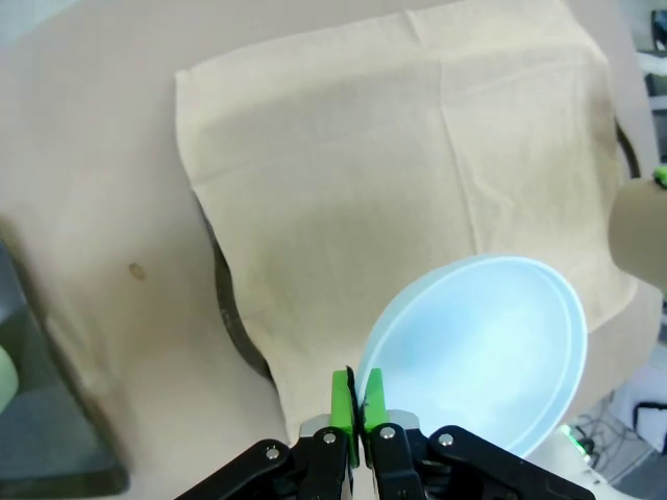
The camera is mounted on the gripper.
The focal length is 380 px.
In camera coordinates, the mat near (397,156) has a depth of 28.1 cm.
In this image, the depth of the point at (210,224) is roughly 25.0 cm.
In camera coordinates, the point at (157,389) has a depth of 29.5 cm.
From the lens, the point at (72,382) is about 27.9 cm away.
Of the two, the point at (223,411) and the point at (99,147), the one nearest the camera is the point at (99,147).
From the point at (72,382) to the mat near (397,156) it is 35.0 cm.
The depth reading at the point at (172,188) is 26.4 cm.
